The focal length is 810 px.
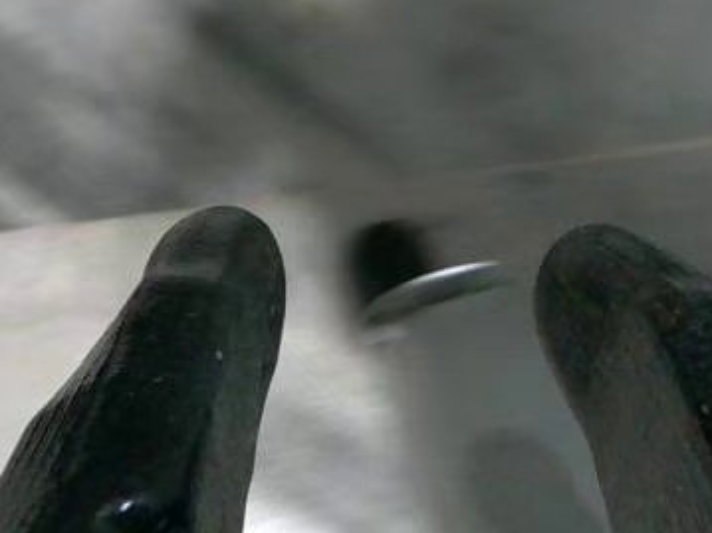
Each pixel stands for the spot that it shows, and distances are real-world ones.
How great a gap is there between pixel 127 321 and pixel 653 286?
4.9 cm

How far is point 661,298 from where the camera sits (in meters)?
0.076

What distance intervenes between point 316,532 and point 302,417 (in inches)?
3.36

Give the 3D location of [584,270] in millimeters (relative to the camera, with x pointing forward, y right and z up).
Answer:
(91, 26, 0)

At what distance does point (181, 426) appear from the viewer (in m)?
0.062

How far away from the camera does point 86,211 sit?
638 mm

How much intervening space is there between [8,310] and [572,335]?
63.3 centimetres

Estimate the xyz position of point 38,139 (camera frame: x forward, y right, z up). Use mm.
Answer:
(633, -252, 101)

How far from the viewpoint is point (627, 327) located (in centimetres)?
7.8

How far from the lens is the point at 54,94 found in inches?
24.71

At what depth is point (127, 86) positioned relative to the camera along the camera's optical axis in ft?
2.056

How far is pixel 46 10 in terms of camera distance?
0.618 m

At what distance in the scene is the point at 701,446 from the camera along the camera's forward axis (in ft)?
0.210

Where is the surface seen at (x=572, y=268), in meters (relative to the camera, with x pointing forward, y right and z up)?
(0.094, 0.025, 0.000)

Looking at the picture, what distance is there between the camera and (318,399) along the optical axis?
0.615 m
